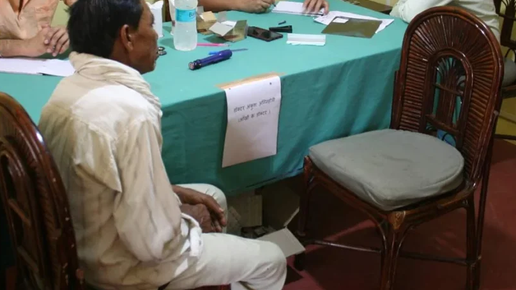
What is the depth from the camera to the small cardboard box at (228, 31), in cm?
232.0
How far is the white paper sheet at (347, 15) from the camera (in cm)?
257.4
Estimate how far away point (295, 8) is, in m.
2.711
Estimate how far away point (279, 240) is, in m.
2.045
